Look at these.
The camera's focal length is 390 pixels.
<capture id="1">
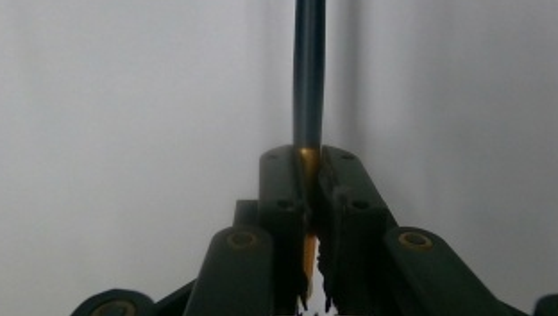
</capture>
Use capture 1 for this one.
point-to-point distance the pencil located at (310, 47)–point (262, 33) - 0.06 m.
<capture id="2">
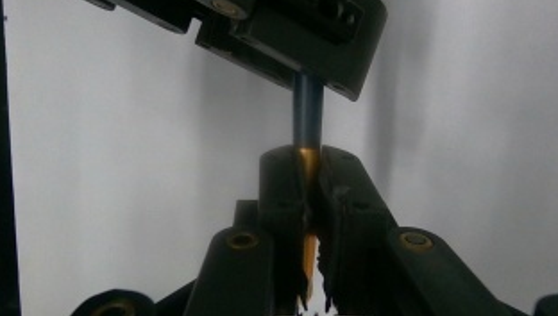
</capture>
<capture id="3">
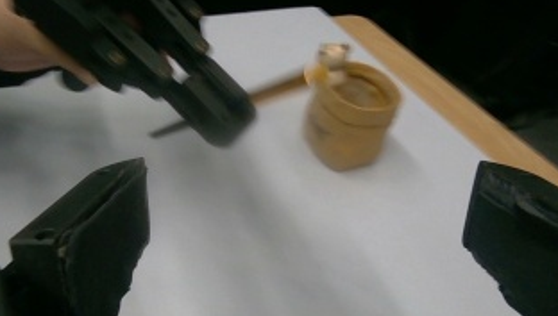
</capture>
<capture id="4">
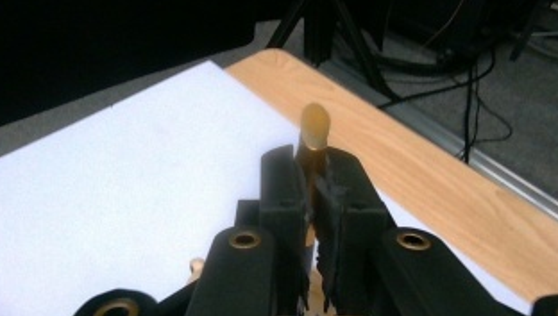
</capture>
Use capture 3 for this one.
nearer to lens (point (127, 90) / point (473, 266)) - Point (473, 266).
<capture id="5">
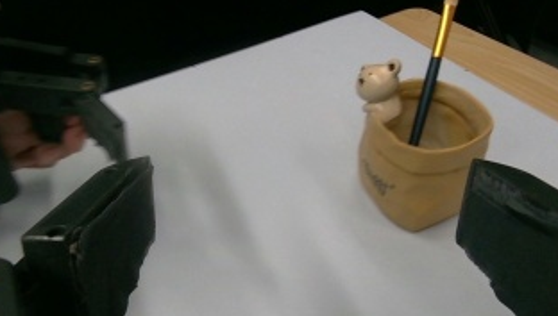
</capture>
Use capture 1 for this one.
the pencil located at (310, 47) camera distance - 0.08 m.
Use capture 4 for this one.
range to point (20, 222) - 0.31 m.
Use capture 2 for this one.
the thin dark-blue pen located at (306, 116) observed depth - 0.09 m.
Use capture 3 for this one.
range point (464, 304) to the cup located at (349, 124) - 0.16 m.
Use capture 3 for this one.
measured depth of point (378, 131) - 0.34 m.
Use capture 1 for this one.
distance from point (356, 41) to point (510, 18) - 0.05 m.
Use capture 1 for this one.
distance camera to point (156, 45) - 0.14 m.
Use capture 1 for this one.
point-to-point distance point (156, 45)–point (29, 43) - 0.05 m.
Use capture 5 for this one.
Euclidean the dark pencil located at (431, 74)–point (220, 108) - 0.23 m.
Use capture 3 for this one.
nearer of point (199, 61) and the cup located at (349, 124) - Point (199, 61).
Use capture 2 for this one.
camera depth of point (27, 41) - 0.19 m.
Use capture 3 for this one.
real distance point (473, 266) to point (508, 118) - 1.52 m.
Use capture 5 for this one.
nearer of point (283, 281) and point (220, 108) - Point (283, 281).
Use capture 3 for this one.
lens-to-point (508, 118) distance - 1.60 m.
